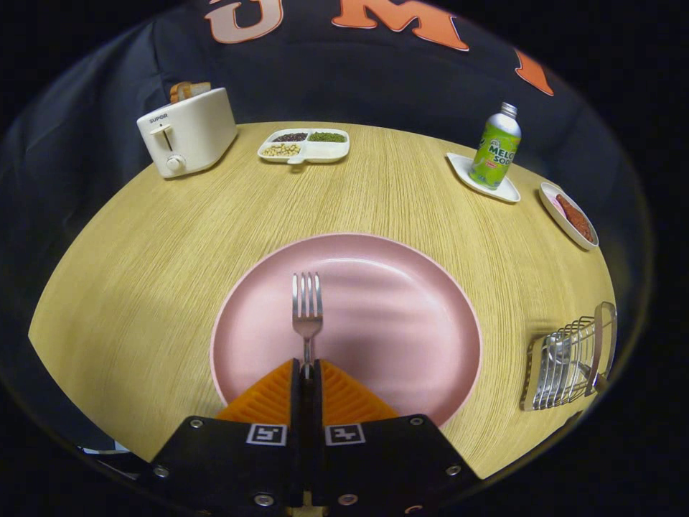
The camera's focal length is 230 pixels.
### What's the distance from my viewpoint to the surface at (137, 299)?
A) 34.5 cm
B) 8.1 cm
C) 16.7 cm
C

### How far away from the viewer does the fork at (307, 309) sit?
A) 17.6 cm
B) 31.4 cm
A

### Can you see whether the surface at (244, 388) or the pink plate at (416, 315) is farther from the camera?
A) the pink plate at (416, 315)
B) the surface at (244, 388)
A

